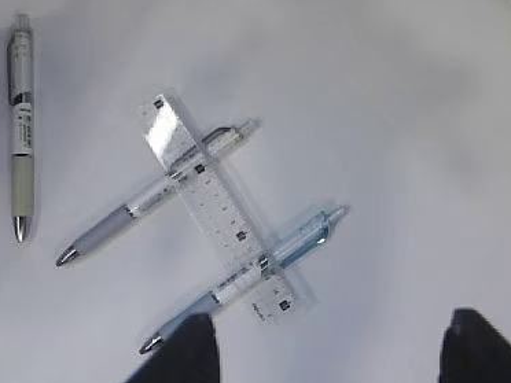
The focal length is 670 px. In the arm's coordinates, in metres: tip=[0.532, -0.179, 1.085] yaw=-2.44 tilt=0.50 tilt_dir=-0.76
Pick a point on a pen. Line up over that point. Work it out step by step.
Pen: pixel (318, 229)
Spot straight below the gripper: (344, 262)
Gap right in the image ≈ -0.016 m
Gap up in the image ≈ 0.020 m
Image right, in the arm's axes = (cos(yaw), sin(yaw)) = (cos(-2.44), sin(-2.44)) = (-0.764, -0.645)
Image up, in the arm's axes = (-sin(yaw), cos(yaw)) = (0.645, -0.764)
Move = gap right × image right + gap up × image up = -0.016 × (-0.764, -0.645) + 0.020 × (0.645, -0.764) = (0.025, -0.005) m
New position = tip + move = (0.532, -0.179) + (0.025, -0.005) = (0.557, -0.184) m
Distance to move = √(0.025² + (-0.005)²) = 0.025 m
Already lined up (within 0.02 m)? 0.025 ≥ 0.02, so no
